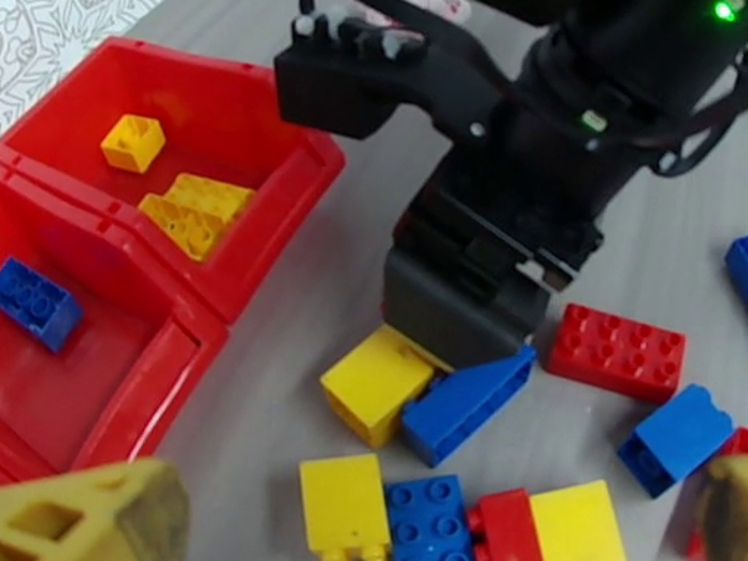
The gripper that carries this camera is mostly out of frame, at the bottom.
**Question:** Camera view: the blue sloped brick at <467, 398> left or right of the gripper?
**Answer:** right

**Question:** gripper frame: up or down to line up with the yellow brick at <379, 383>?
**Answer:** down

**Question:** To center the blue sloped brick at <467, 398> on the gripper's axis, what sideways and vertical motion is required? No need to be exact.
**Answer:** right by 14mm, down by 101mm

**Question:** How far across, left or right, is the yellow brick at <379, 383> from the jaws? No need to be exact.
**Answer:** left by 23mm

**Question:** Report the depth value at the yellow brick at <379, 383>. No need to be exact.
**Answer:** approx. 256mm

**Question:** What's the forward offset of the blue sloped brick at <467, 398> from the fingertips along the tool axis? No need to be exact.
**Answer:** approx. 126mm

